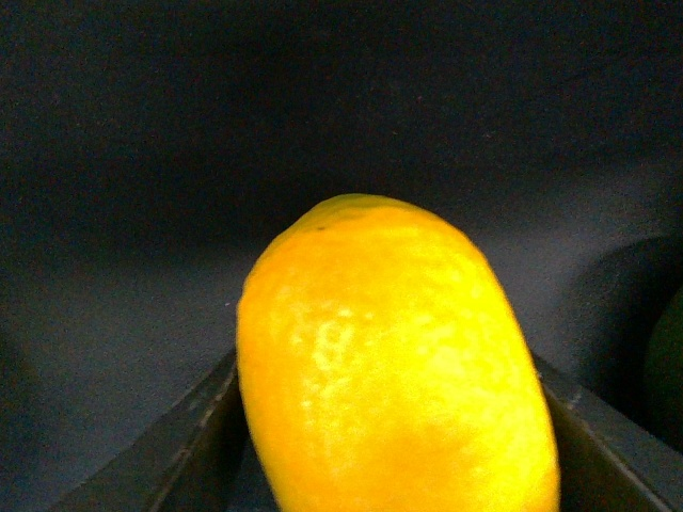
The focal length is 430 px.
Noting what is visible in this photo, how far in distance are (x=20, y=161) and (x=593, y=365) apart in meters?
0.182

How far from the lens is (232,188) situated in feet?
0.420

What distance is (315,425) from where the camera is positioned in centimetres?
6.4

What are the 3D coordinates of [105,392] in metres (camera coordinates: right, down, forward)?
(-0.068, 0.038, 0.121)

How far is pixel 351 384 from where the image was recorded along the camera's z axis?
0.063 meters

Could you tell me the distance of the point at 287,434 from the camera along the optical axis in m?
0.067

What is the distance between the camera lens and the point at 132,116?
131 millimetres

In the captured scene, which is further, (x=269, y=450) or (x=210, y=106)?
(x=210, y=106)

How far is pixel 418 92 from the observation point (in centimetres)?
13.2

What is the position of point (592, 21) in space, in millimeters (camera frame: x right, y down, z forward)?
(80, -77, 134)

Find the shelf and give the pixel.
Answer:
(321, 106)

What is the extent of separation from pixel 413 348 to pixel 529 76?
0.365 feet

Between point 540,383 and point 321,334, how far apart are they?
0.142 feet

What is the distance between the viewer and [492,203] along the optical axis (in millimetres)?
129

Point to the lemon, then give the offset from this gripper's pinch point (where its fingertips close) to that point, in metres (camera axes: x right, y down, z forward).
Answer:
(395, 363), offset (0.000, -0.007, -0.038)

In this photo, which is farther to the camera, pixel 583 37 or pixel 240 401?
pixel 583 37

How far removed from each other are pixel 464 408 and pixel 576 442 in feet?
0.080

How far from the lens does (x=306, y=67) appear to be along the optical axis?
133 millimetres
